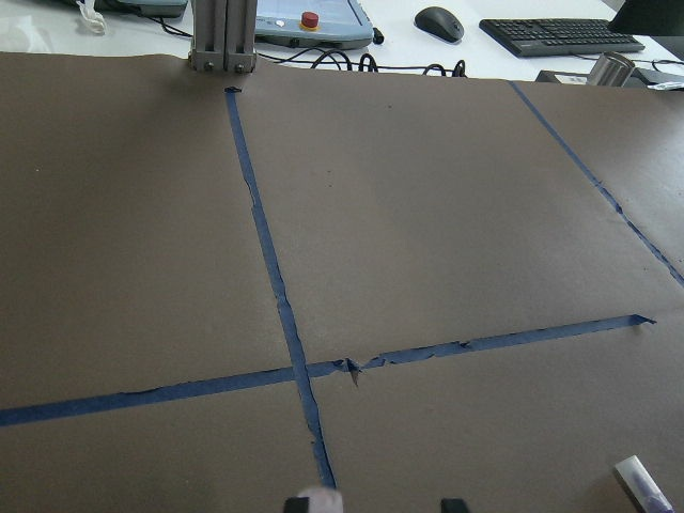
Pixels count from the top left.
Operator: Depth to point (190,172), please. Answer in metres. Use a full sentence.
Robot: The depth of point (190,172) is 0.443m.
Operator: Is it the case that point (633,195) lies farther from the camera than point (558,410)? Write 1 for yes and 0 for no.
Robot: 1
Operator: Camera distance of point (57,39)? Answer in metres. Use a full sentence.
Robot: The distance from the camera to point (57,39) is 0.721m.
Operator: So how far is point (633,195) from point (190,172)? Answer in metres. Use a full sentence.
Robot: Point (190,172) lies at a distance from point (633,195) of about 0.492m.
